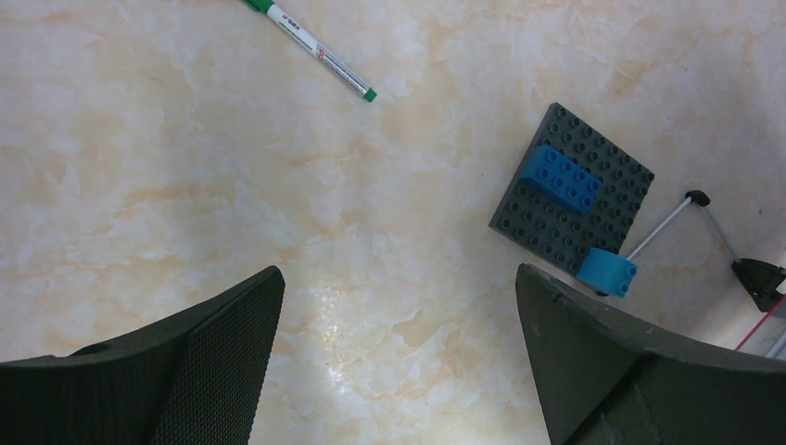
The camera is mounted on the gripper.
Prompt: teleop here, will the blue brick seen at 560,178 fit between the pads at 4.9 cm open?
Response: Yes.

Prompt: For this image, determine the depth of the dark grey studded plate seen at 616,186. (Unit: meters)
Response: Looks like 0.372 m.

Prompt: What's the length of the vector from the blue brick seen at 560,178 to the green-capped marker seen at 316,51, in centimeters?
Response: About 22.0 cm, straight-line.

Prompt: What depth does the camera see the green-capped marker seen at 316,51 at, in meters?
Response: That's 0.303 m.

